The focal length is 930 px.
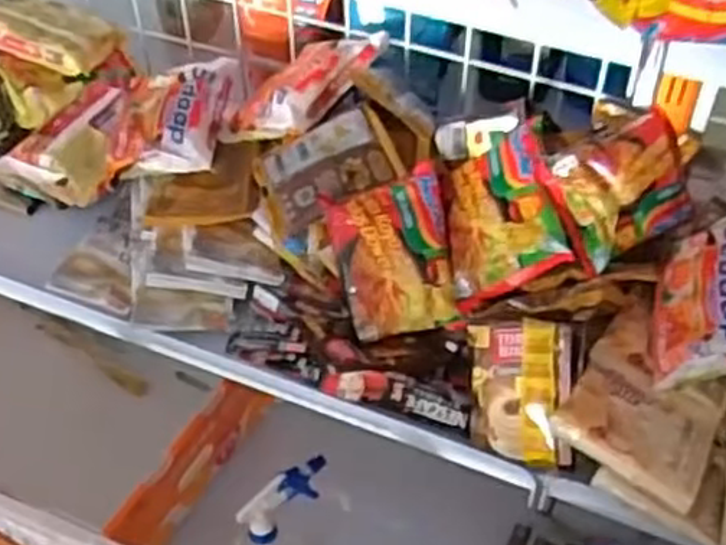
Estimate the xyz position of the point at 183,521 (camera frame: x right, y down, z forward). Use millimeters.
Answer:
(-213, 295, 1084)

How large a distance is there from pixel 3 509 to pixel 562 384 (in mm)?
426

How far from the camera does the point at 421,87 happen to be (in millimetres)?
1004

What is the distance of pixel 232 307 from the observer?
0.84 m

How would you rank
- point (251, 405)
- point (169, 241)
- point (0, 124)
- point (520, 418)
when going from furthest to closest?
point (251, 405), point (0, 124), point (169, 241), point (520, 418)

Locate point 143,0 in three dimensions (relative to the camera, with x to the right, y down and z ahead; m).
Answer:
(-0.261, -0.321, 1.126)

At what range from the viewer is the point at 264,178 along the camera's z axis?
2.737ft

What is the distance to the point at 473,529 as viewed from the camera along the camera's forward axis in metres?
1.08

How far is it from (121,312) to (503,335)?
35.0cm

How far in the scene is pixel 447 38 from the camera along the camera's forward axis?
95.6 centimetres

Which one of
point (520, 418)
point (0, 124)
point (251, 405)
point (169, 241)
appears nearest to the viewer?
point (520, 418)

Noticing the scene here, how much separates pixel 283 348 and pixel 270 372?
0.03m

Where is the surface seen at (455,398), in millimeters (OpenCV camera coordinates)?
(76, 103, 746)

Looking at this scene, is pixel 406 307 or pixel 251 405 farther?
pixel 251 405

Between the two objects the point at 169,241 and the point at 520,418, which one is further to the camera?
the point at 169,241

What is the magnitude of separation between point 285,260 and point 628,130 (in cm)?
31.2

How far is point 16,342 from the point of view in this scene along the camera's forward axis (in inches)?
51.28

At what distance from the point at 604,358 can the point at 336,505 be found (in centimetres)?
47.4

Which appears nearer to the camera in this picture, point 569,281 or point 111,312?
point 569,281

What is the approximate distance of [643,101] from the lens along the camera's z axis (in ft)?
2.64

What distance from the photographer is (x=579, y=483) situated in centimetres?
70.4

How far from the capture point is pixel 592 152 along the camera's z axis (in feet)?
2.42

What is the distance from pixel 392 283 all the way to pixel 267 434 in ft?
1.50
